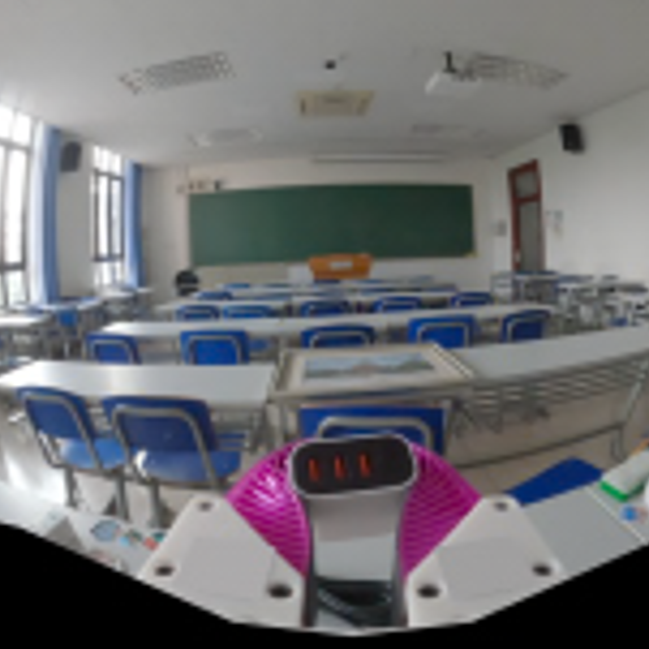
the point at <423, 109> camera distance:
4151 mm.
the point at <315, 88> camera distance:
3529 mm.
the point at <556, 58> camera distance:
2305 mm.
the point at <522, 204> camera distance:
5874 mm.
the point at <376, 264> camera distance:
6889 mm.
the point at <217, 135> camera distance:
4914 mm.
